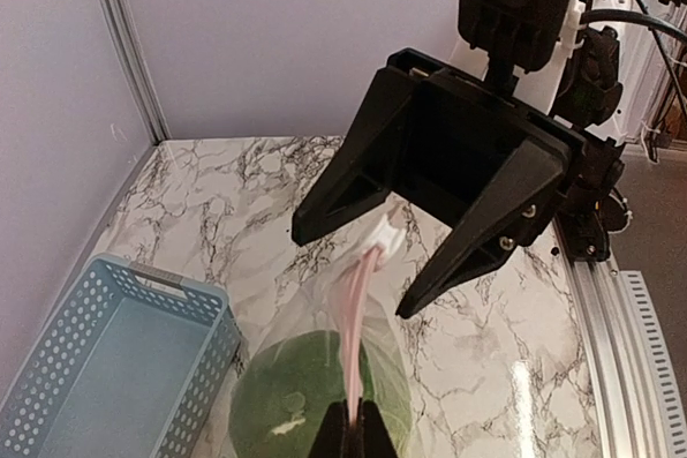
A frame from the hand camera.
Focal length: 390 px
**Question:** How far ahead, along the approach direction, is the light blue slotted basket at x=107, y=403 from the gripper fingers?
**Answer:** The light blue slotted basket at x=107, y=403: 17.7 centimetres.

**Question:** Q: lateral offset of the light blue slotted basket at x=107, y=403 from the end effector's fingertips.
**Answer:** 28.6 centimetres to the left, more or less.

**Question:** How far is the light blue slotted basket at x=107, y=403 displaced vertically from the end effector's aim, in the end effector frame?
**Answer:** Roughly 26.3 centimetres down.

